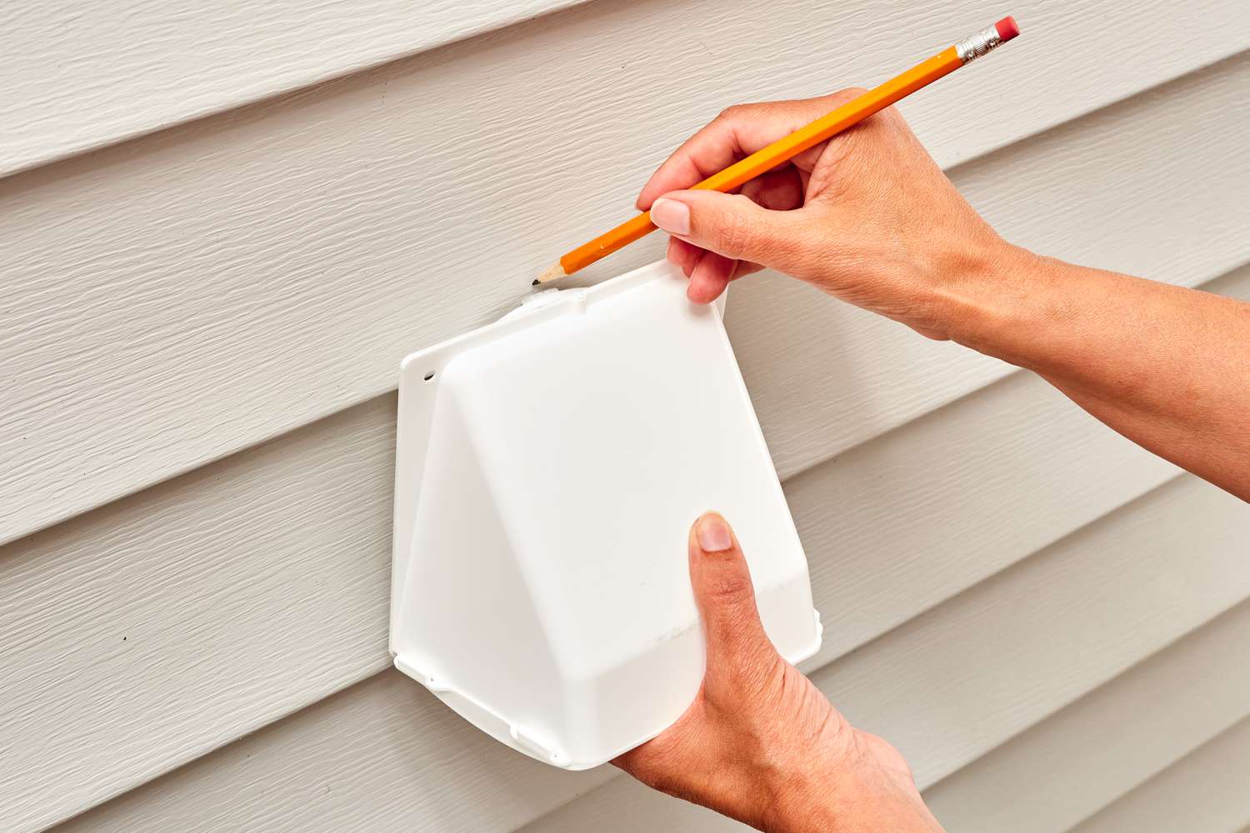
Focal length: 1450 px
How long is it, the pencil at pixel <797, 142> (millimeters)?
184
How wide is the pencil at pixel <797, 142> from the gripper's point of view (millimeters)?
7
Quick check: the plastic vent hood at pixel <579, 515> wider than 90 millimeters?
yes
